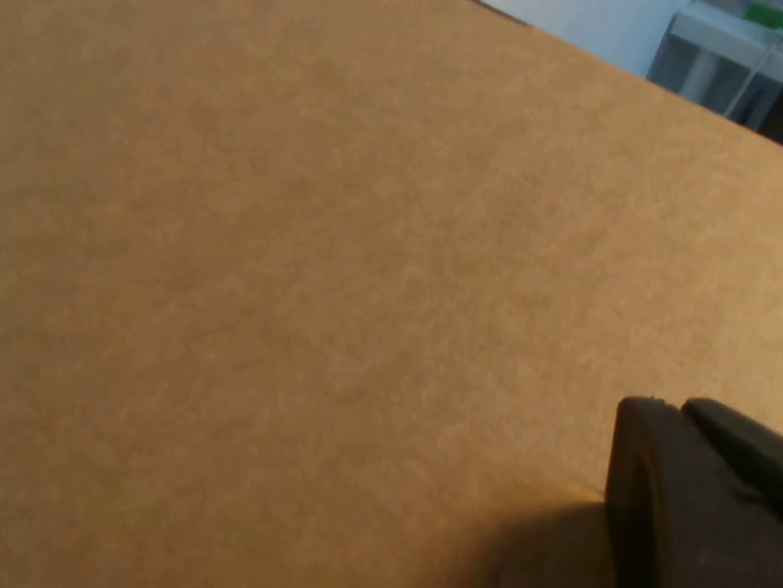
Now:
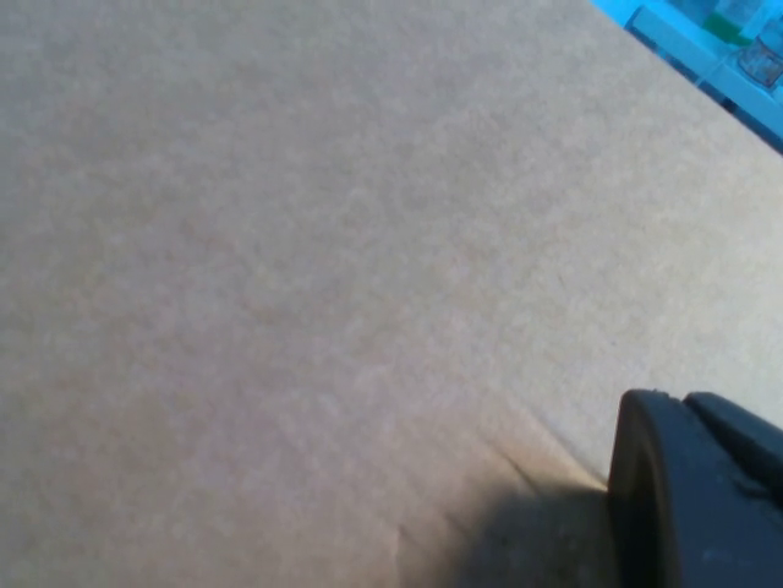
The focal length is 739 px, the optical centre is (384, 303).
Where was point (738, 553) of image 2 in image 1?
on the gripper
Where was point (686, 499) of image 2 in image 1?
on the gripper
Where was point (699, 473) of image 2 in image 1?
on the gripper
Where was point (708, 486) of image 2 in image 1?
on the gripper
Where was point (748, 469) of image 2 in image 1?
on the gripper
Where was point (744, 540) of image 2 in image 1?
on the gripper
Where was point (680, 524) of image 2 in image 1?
on the gripper
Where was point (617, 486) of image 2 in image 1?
on the gripper
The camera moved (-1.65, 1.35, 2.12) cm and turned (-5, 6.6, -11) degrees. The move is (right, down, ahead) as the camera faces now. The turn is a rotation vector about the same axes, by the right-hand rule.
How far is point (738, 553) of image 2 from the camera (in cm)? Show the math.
Same point in image 1: it moves with the camera, so can't triangulate
Estimated depth ≈ 7.5 cm
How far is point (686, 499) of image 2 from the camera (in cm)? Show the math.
Same point in image 1: it moves with the camera, so can't triangulate
Estimated depth ≈ 8.6 cm
